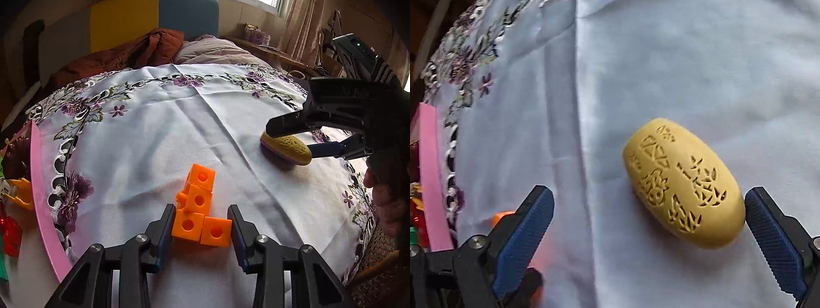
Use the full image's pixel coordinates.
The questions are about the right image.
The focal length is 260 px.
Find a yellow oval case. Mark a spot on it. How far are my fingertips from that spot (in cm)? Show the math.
Where the fingertips would meet: pixel (650, 187), depth ≈ 12.9 cm
Yellow oval case: pixel (683, 186), depth ≈ 11.0 cm
Forward = object depth − fingertip depth = 11.0 − 12.9 = -1.9 cm
Right of the fingertips ≈ 1.4 cm
Down from the fingertips ≈ -0.6 cm
Distance = √(forward² + right² + down²) = √((-1.9)² + 1.4² + (-0.6)²) = 2.4 cm
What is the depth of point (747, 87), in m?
0.141
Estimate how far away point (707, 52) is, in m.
0.158
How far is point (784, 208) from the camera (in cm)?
11.3
